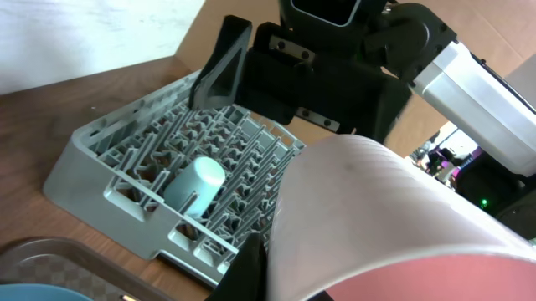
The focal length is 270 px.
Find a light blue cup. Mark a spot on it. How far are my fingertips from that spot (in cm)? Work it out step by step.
Where the fingertips would meet: at (267, 247), depth ≈ 9.5 cm
Light blue cup: at (202, 178), depth ≈ 40.0 cm
Forward = object depth - fingertip depth = 40.0 - 9.5 = 30.5 cm
Right of the fingertips ≈ -9.9 cm
Down from the fingertips ≈ 0.7 cm
Distance = √(forward² + right² + down²) = √(30.5² + (-9.9)² + 0.7²) = 32.1 cm
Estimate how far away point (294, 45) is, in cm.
20.5
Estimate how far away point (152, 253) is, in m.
0.36
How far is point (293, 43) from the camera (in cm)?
20.6
